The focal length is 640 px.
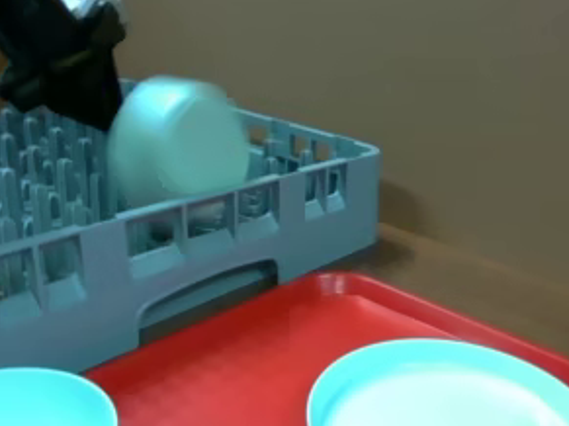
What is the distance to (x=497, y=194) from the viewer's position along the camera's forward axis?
64.1 centimetres

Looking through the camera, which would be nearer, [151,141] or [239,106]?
[151,141]

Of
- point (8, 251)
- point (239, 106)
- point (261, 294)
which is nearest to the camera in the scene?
point (8, 251)

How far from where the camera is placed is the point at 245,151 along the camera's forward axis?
54.8 cm

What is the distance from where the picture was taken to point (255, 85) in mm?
835

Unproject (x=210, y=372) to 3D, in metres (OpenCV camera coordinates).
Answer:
(-0.051, 0.111, 0.440)

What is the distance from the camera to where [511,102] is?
61.1 centimetres

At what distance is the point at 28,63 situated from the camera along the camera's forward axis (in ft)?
1.649

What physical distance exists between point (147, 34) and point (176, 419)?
0.697 metres

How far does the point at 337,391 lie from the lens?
40.8cm

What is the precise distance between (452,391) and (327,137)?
1.144 feet

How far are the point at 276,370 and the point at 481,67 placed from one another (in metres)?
0.371

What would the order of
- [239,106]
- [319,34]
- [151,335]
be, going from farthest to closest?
[239,106] > [319,34] > [151,335]

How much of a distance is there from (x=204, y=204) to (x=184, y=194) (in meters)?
0.017

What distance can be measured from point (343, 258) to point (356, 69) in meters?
0.227

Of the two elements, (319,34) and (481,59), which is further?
(319,34)

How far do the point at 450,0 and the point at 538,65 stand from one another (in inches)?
4.42

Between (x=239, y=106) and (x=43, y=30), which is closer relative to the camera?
(x=43, y=30)

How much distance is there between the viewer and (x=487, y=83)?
0.623 m

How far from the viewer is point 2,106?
799mm

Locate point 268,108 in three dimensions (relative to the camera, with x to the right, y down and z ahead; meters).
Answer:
(-0.017, -0.132, 0.829)

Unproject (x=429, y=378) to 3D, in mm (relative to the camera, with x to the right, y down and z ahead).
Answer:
(102, 117, 433)

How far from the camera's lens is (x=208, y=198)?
497 millimetres
